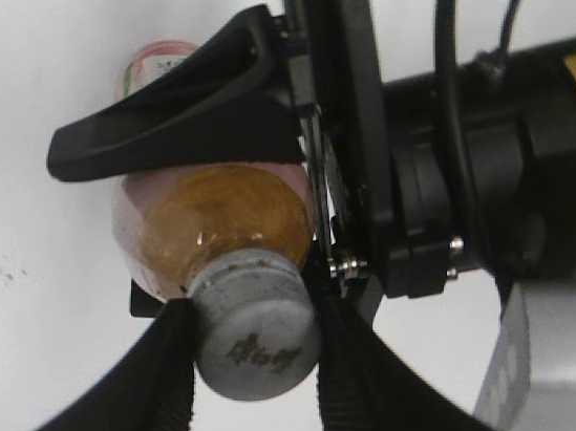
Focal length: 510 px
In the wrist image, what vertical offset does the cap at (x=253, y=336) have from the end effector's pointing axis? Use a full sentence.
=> According to the wrist camera, the cap at (x=253, y=336) sits relative to the claw's center line at 1.1 centimeters up.
